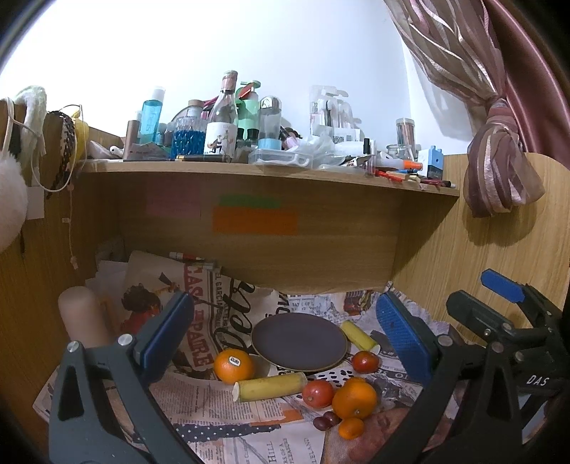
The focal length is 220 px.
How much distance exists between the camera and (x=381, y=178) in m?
0.326

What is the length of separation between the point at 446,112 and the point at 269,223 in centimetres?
57.8

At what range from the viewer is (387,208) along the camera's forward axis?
57.8cm

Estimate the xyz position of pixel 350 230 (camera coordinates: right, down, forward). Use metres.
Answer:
(0.175, 0.000, 0.572)

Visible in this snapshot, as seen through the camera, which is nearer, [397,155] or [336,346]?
[336,346]

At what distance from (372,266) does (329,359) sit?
33.7 centimetres

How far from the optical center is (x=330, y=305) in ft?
1.909

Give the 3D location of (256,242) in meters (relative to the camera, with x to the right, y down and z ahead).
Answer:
(-0.071, 0.029, 0.535)

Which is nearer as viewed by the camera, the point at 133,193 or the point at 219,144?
the point at 219,144

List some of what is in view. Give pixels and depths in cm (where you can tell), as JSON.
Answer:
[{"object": "dark round plate", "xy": [299, 343], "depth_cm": 41.0}, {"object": "tied curtain", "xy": [499, 171]}, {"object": "small mandarin", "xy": [350, 428]}, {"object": "cluttered wooden shelf", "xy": [270, 171], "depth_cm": 29.5}, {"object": "beige cylinder", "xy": [83, 321]}, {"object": "sticker", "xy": [234, 360], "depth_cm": 28.8}]

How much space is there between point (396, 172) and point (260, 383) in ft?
1.365

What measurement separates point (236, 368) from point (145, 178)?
465 mm

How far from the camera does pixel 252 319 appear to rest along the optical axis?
1.572 feet

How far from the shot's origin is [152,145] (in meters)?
0.288

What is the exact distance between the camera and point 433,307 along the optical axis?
16.74 inches

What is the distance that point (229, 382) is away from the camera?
0.902 ft

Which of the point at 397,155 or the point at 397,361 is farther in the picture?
the point at 397,155

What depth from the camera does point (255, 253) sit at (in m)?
0.541
